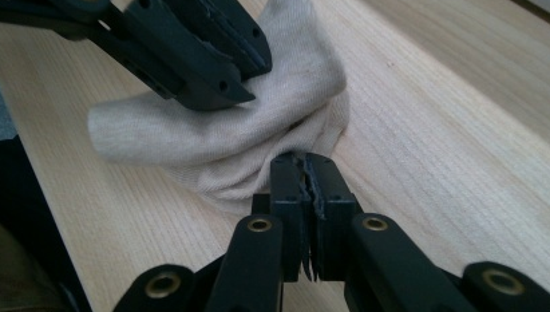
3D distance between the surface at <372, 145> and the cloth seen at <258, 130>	0.054 metres
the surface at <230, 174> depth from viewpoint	0.100 metres
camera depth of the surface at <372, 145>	0.119 metres
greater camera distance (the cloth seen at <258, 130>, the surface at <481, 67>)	The surface at <481, 67>
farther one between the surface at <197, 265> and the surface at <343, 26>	The surface at <343, 26>
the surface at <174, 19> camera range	0.073 metres
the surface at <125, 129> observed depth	0.097 metres
